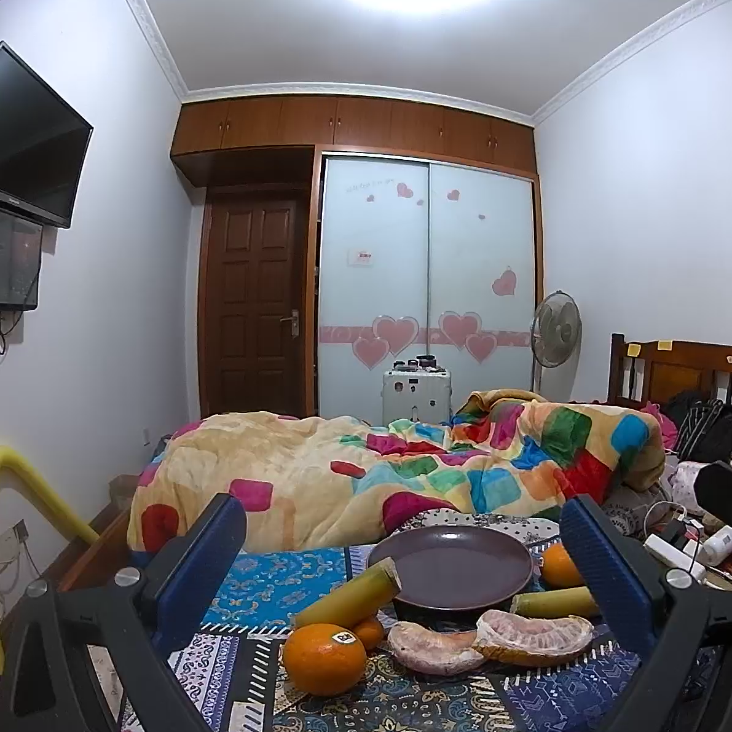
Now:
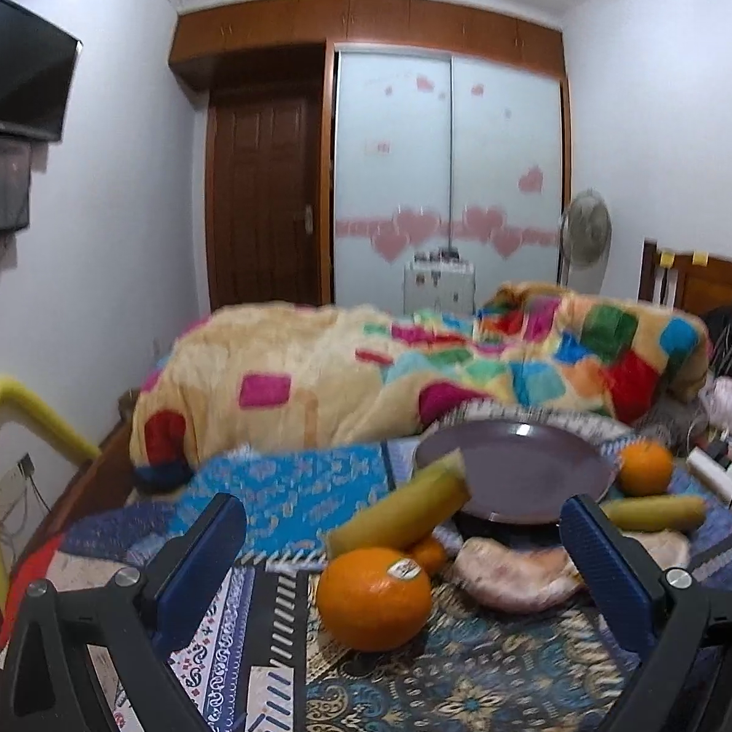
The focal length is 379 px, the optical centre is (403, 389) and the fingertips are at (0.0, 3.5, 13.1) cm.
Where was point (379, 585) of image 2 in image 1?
[324, 647]
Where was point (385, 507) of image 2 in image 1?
[336, 595]
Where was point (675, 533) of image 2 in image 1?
[578, 618]
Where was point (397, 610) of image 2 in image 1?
[336, 664]
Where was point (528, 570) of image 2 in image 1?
[443, 644]
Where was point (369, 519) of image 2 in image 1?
[324, 603]
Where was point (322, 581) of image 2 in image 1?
[286, 645]
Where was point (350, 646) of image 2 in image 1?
[306, 691]
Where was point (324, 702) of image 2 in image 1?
[285, 727]
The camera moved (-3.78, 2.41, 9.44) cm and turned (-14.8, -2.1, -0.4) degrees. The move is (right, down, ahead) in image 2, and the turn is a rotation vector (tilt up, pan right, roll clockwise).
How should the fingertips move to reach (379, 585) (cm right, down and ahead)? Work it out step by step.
Same point in image 1: (324, 647)
Lens distortion: too large to triangulate
Depth by eye ≈ 17.7 cm
Right of the camera ≈ -1.2 cm
Down from the camera ≈ 10.2 cm
From the fingertips = (right, down, depth) - fingertips = (-1.2, 10.2, 17.7) - (0.0, 3.5, 13.1) = (-1.2, 6.7, 4.6) cm
If I closed now, would that point be between the fingertips? no
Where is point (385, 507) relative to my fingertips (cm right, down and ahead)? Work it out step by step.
Same point in image 1: (336, 595)
Lens distortion: too large to triangulate
Depth by eye ≈ 24.0 cm
Right of the camera ≈ -1.2 cm
Down from the camera ≈ 7.8 cm
From the fingertips = (right, down, depth) - fingertips = (-1.2, 7.8, 24.0) - (0.0, 3.5, 13.1) = (-1.2, 4.3, 10.9) cm
If I closed now, would that point be between the fingertips? no
